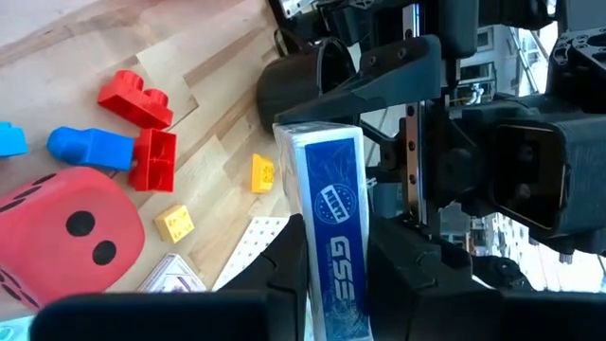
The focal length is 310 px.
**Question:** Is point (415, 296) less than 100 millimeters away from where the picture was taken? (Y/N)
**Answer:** Y

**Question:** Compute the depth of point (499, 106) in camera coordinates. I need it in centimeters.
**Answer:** Point (499, 106) sits about 16.7 centimeters away.

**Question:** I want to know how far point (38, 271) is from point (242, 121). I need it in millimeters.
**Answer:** ~339 millimeters

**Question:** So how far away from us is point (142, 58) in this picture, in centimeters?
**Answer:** About 34.0 centimeters from the camera.

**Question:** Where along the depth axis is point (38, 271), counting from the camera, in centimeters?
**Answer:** About 18.7 centimeters from the camera.

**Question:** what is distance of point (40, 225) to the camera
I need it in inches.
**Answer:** Looks like 7.5 inches.

